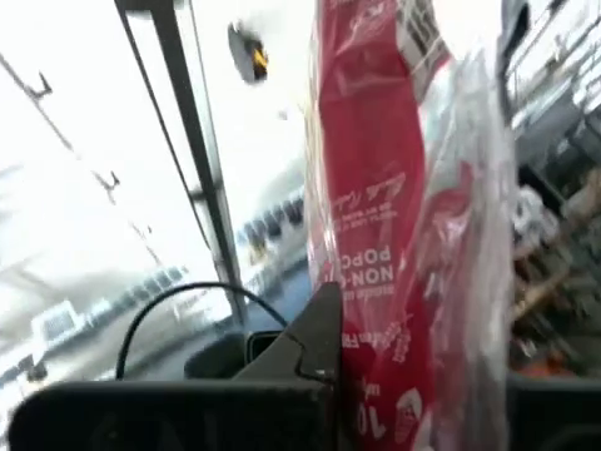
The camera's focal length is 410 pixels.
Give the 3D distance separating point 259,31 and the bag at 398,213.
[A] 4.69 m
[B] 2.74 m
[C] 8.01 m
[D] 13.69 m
B
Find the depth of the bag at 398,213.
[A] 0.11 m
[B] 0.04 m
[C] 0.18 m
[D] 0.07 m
D
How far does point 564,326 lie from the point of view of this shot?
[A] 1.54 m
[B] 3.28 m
B
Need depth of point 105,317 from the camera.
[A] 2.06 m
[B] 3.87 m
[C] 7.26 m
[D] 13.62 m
B
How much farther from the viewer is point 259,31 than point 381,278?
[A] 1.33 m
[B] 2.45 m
B
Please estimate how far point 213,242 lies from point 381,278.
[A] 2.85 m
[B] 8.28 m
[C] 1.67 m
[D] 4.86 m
A
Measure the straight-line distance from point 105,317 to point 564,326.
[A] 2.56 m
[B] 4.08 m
B
